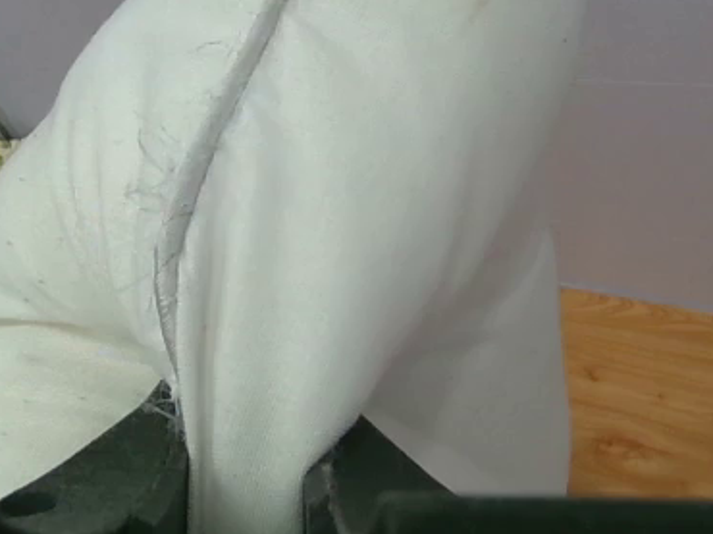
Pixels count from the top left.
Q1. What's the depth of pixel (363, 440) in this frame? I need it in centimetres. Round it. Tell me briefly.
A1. Roughly 10cm from the viewpoint.

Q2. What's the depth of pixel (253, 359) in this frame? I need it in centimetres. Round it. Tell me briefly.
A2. Roughly 10cm from the viewpoint.

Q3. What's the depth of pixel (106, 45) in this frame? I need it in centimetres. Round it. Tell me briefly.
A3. Roughly 14cm from the viewpoint.

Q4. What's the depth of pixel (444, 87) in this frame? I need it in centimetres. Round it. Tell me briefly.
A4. Roughly 13cm from the viewpoint.

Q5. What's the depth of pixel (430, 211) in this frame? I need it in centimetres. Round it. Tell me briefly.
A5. Roughly 12cm from the viewpoint.

